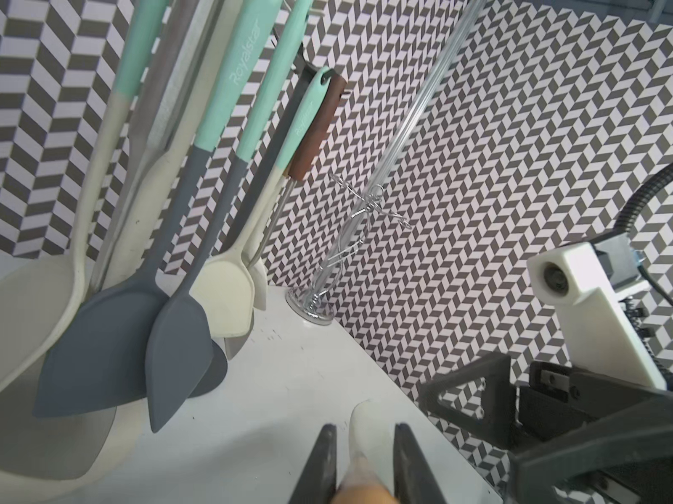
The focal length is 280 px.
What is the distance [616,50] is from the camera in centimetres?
61.6

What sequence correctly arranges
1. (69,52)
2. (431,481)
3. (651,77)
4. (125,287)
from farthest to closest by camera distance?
(651,77), (69,52), (125,287), (431,481)

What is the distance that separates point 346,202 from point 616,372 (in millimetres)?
758

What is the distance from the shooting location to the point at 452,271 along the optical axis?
2.413ft

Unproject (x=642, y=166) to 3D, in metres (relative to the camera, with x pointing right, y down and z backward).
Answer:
(0.627, -0.167, -0.555)

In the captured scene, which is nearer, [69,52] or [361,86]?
[69,52]

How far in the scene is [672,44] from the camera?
0.564m

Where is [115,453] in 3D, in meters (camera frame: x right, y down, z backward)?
(-0.212, 0.181, -0.272)

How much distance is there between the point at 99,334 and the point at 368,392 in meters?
0.516

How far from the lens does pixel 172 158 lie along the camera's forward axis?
19.8 cm

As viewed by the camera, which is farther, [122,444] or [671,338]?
[671,338]

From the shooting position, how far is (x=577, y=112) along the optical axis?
63.8cm

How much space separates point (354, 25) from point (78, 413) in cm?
71.0

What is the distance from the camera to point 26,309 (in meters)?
0.201

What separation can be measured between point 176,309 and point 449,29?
0.943m

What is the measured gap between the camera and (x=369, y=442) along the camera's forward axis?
92mm

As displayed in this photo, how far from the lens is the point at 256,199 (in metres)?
0.349

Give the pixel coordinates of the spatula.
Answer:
(366, 426)
